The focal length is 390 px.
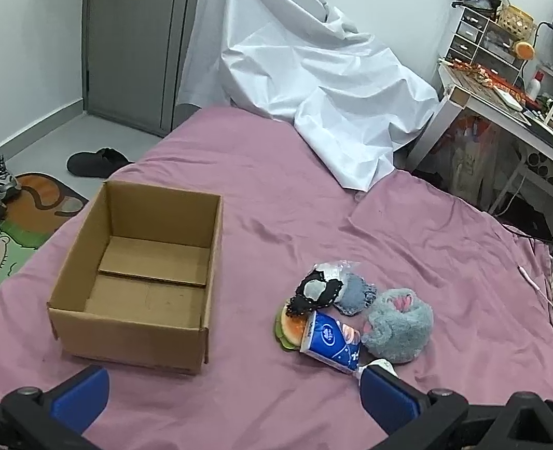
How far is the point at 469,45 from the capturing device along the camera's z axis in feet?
2.918

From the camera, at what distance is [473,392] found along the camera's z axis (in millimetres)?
425

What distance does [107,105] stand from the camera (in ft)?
5.207

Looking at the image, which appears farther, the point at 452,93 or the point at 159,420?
the point at 452,93

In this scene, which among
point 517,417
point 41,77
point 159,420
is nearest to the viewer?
point 517,417

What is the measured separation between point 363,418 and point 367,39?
102.0 cm

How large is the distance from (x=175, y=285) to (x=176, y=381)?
0.423ft

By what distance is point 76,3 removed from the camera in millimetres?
1265

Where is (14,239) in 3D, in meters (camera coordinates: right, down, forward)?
(-0.786, 0.019, 0.979)

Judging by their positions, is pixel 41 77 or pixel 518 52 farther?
pixel 41 77

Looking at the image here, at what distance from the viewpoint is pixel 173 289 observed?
45.3 centimetres

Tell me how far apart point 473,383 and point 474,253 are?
0.969ft

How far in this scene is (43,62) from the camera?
4.142 feet

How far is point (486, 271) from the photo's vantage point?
64.0cm

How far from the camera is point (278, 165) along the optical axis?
0.712m

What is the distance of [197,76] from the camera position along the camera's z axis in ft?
3.147

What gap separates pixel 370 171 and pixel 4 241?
1032 mm

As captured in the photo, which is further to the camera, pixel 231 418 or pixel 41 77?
pixel 41 77

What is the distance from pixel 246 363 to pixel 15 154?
55.71 inches

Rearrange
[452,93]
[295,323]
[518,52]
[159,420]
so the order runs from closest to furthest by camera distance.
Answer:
[159,420] → [295,323] → [452,93] → [518,52]

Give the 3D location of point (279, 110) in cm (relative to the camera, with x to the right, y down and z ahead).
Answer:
(1.0, -25.7, 84.2)

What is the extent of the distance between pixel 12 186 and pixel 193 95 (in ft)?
2.245

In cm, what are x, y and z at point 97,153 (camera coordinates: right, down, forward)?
(-63.1, -27.3, 126.8)
